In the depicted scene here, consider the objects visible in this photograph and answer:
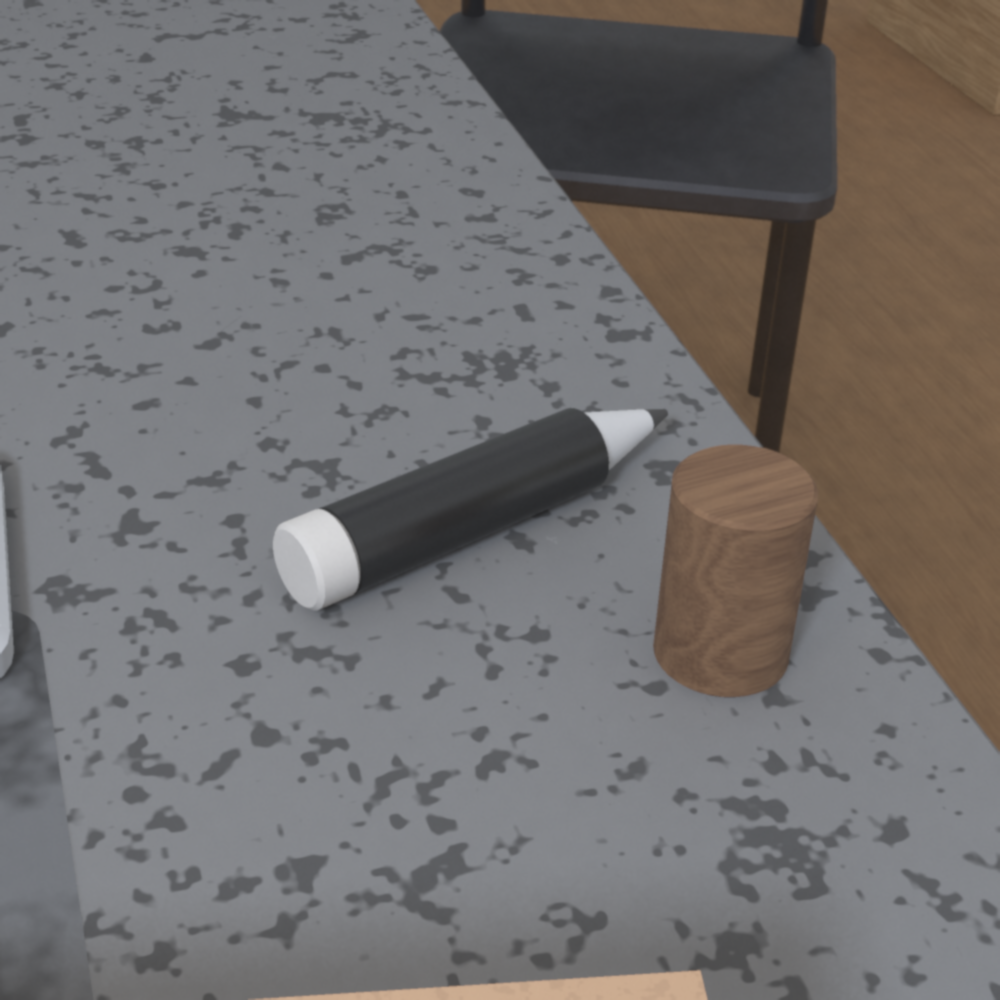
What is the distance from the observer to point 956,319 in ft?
7.550

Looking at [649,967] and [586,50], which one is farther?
[586,50]

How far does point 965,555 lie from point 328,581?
164.6 centimetres

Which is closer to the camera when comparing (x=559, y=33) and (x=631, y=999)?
(x=631, y=999)

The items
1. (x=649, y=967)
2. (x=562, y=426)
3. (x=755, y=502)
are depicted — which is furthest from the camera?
(x=562, y=426)

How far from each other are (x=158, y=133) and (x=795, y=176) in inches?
45.38

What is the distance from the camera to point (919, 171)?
2.688m

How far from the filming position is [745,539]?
0.949ft

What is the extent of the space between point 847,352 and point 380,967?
2.036m

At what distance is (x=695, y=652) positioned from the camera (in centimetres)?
30.7

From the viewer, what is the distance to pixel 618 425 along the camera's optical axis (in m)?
0.360

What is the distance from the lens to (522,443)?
1.135ft

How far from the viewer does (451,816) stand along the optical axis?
286 mm

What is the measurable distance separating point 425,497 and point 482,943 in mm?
98

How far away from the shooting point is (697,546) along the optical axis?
29.5 cm

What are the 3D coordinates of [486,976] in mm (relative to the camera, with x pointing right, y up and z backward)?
(-2, -74, -259)

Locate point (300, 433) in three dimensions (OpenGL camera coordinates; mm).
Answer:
(-45, 15, -379)
